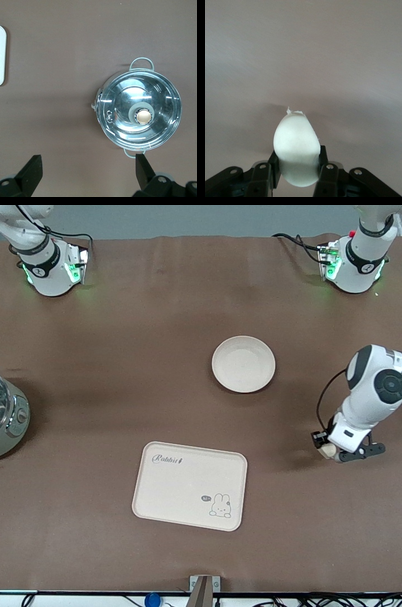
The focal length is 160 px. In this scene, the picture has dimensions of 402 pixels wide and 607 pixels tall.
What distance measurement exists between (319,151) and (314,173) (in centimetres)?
1.9

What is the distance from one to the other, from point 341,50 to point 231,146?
0.567 feet

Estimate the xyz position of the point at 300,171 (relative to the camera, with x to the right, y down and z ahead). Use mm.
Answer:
(-3, 63, 135)

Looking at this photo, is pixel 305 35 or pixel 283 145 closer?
pixel 283 145

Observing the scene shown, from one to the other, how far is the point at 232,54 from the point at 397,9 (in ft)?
0.66

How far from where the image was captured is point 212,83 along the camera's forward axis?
0.601ft

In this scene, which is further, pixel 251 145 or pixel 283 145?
pixel 251 145

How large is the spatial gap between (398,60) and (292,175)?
0.18 m

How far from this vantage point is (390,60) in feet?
0.63

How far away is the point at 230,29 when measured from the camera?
179mm

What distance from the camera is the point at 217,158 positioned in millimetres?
190

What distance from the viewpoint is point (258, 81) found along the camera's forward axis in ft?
0.61

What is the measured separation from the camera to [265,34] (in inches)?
7.15

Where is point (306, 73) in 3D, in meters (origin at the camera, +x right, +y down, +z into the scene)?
(0.004, -0.030, 0.187)

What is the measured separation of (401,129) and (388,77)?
0.07 metres

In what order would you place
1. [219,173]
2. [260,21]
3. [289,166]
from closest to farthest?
[219,173], [289,166], [260,21]

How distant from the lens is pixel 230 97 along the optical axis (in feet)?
0.61

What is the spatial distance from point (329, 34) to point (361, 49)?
1.67 inches

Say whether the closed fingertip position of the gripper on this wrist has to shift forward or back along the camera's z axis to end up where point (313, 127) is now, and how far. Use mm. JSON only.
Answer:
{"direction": "forward", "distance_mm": 29}

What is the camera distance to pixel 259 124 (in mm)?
189

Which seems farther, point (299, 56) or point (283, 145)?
point (299, 56)

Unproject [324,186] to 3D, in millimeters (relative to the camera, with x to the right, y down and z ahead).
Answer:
(12, 50, 88)

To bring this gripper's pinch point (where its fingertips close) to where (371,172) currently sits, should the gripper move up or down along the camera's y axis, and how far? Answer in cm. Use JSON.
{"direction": "down", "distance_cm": 3.2}

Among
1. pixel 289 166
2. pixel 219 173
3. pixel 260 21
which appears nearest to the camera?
pixel 219 173

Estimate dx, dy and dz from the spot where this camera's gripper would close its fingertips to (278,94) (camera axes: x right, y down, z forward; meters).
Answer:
(-0.025, -0.069, 0.024)

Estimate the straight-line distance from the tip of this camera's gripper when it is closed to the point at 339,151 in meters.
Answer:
0.06

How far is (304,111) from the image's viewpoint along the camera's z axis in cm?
19.1
